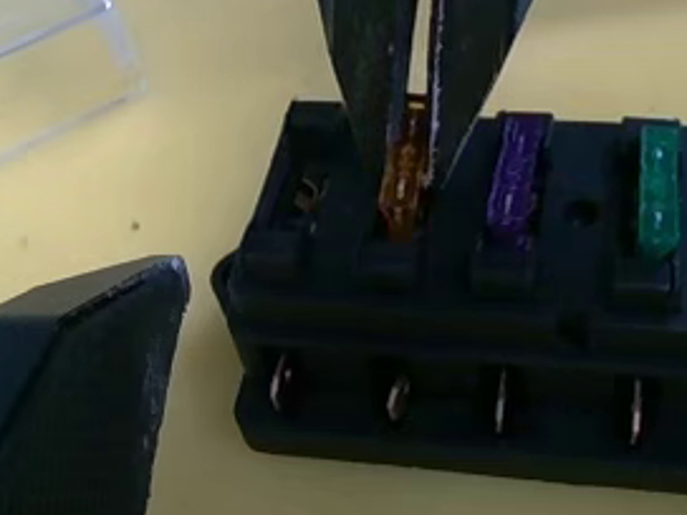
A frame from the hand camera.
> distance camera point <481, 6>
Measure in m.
0.116 m
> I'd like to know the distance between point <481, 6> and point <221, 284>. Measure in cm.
6.4 cm
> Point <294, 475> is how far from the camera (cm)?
15.1 cm
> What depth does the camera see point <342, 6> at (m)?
0.119 m
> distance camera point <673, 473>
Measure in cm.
13.5 cm
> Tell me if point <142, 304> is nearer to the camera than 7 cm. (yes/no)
no
